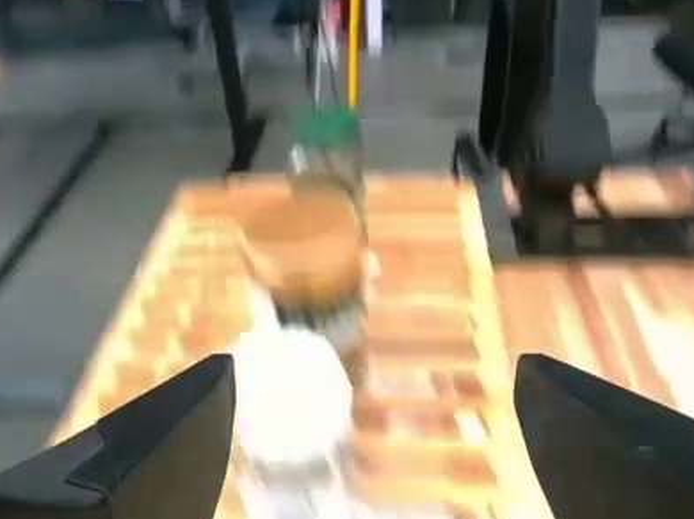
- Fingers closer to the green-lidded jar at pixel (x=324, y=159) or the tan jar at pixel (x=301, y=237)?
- The tan jar.
